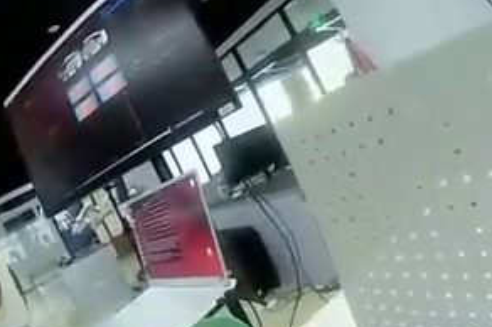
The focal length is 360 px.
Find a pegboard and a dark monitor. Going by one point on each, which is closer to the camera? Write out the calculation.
Pegboard: at (457, 231), depth ≈ 28.4 cm
Dark monitor: at (251, 154), depth ≈ 310.8 cm
Depths: 28.4 < 310.8
Answer: pegboard
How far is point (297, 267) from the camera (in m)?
2.722
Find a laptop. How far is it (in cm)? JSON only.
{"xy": [169, 218], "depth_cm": 82.4}
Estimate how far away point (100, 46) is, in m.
0.657
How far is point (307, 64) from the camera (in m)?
3.896
